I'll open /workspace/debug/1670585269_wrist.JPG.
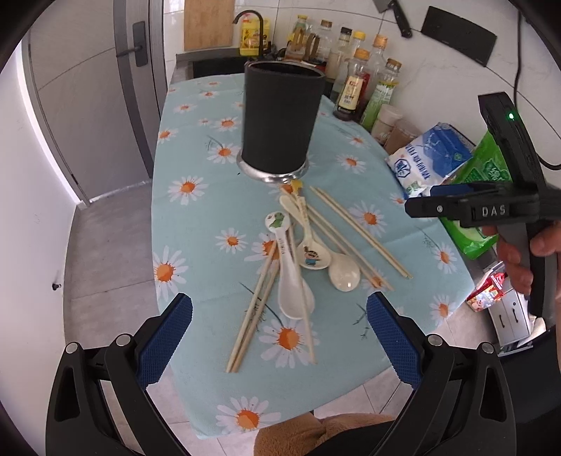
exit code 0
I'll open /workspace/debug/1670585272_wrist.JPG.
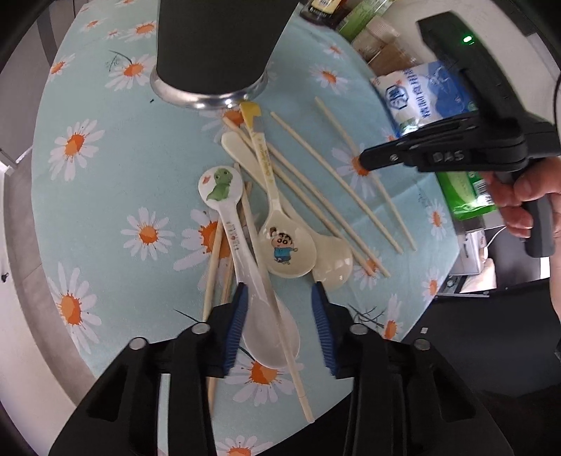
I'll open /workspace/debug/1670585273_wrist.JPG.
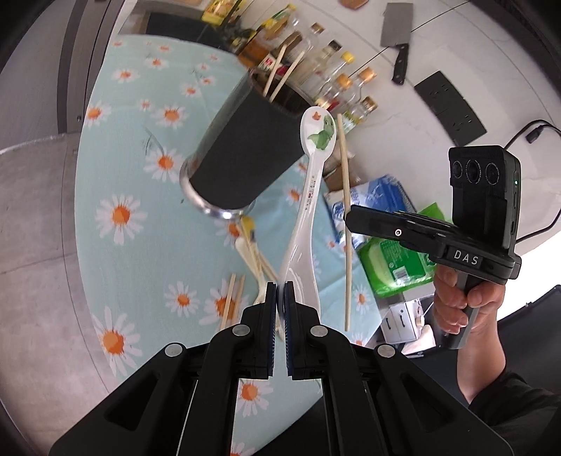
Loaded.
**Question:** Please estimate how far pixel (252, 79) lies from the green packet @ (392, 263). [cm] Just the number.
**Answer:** 42.4

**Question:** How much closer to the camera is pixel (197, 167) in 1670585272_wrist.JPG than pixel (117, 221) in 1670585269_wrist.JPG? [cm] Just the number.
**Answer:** 107.5

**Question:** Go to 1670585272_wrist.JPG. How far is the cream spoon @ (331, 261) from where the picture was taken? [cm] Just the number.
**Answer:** 16.6

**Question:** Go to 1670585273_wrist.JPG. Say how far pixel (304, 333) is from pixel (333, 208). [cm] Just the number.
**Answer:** 38.6

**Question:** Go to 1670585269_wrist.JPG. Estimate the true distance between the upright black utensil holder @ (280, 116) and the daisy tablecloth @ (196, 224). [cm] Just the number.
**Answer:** 17.4

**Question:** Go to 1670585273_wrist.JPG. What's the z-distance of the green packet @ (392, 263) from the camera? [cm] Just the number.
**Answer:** 42.1

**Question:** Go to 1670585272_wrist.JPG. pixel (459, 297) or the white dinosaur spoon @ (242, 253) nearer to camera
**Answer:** white dinosaur spoon @ (242, 253)

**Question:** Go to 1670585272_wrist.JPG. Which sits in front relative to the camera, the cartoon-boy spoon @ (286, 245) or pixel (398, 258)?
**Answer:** cartoon-boy spoon @ (286, 245)

